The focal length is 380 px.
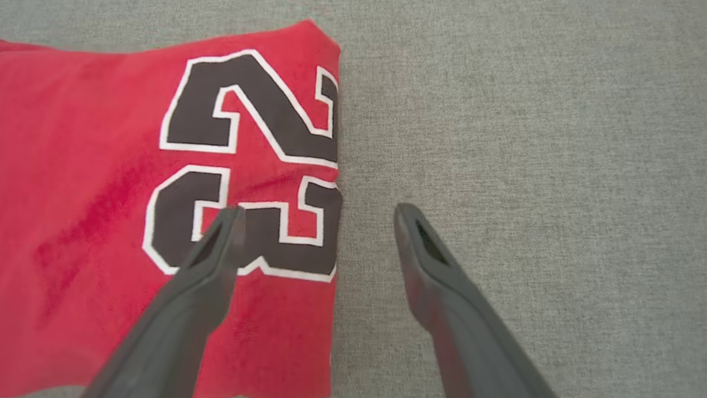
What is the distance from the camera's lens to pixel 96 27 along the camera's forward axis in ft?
0.687

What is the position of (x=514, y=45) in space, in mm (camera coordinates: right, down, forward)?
(79, -76, 189)

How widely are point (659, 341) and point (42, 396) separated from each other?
264 mm

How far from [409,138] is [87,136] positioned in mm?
142

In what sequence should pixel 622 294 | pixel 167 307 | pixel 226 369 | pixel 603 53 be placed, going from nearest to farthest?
1. pixel 167 307
2. pixel 226 369
3. pixel 622 294
4. pixel 603 53

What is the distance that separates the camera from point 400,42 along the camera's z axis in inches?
7.59

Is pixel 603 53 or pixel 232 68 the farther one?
pixel 603 53

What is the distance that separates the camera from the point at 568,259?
0.157m

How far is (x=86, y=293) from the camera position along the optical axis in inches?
5.45

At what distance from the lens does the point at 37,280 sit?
0.460ft

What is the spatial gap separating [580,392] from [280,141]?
15.1 cm

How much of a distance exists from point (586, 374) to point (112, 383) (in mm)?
160

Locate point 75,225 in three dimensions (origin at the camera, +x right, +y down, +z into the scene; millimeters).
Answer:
(-113, 11, 144)

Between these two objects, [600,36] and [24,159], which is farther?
[600,36]

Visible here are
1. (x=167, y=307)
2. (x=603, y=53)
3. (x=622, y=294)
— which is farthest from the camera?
(x=603, y=53)

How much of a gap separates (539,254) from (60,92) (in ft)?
0.726

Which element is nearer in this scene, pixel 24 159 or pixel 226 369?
pixel 226 369

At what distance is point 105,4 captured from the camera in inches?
8.52

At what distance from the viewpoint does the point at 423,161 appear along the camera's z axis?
0.172 meters

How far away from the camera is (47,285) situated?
0.140 meters

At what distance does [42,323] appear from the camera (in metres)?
0.137

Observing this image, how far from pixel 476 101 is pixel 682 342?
12.8 cm

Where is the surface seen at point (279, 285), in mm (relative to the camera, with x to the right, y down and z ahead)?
(-28, 32, 138)
